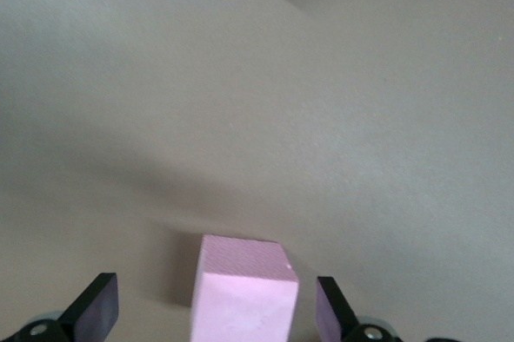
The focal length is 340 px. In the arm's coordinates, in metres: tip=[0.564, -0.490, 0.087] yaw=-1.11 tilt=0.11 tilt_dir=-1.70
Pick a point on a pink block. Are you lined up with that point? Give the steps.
Pink block: pixel (246, 282)
Going straight down, the gripper lands at: (213, 229)
Gap right in the image ≈ 0.018 m
Gap up in the image ≈ -0.013 m
Image right, in the arm's axes = (cos(yaw), sin(yaw)) = (cos(-1.11), sin(-1.11)) = (0.445, -0.896)
Image up, in the arm's axes = (-sin(yaw), cos(yaw)) = (0.896, 0.445)
Move = gap right × image right + gap up × image up = 0.018 × (0.445, -0.896) + (-0.013) × (0.896, 0.445) = (-0.004, -0.022) m
Goal = tip + move = (0.564, -0.490) + (-0.004, -0.022) = (0.560, -0.512) m
Distance to move = √((-0.004)² + (-0.022)²) = 0.022 m
Lined up (within 0.02 m)? 0.022 ≥ 0.02, so no
